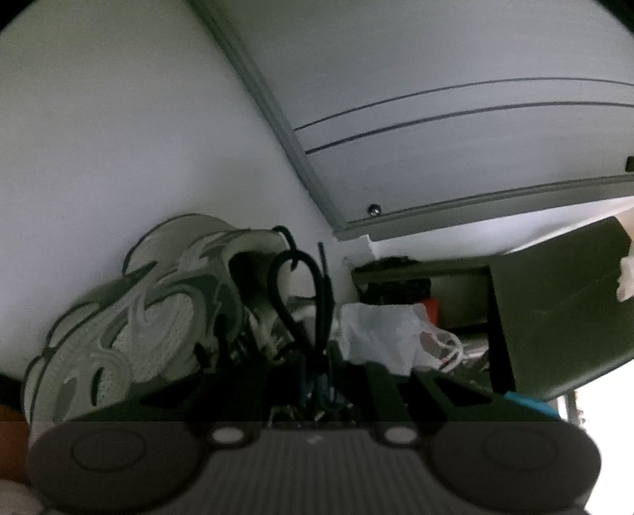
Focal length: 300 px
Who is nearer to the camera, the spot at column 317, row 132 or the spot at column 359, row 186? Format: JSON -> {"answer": "spot at column 317, row 132"}
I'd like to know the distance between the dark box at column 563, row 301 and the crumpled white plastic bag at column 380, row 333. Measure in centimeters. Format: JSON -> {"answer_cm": 45.4}
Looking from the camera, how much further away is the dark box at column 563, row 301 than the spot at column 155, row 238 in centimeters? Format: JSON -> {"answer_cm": 26.7}
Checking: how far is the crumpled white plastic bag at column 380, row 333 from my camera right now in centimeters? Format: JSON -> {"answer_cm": 60.3}
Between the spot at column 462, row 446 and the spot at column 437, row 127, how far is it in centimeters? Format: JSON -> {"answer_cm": 56.6}
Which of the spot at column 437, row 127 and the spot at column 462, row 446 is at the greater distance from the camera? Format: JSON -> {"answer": "spot at column 437, row 127"}
